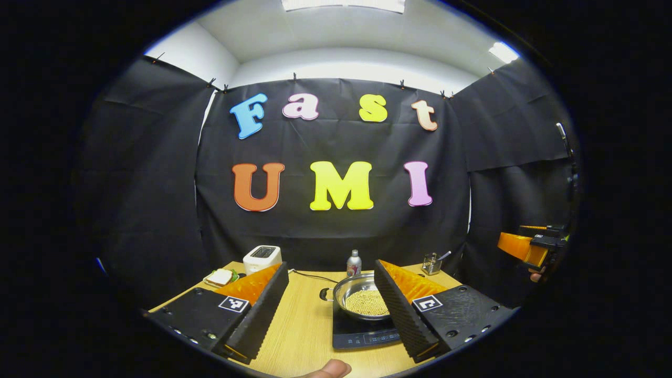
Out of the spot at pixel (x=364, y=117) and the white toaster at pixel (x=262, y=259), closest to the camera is the white toaster at pixel (x=262, y=259).
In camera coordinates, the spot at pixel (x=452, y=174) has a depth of 87 centimetres.
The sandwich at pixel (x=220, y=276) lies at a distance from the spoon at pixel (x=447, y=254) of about 97 centimetres.
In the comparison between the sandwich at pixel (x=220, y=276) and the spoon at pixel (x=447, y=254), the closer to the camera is the sandwich.
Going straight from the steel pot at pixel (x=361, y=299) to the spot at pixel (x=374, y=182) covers 65 centimetres.
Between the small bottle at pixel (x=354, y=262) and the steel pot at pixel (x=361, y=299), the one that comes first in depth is the steel pot.
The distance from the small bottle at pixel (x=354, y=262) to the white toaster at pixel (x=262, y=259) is 35 centimetres.
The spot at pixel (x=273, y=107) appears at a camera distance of 84 centimetres.
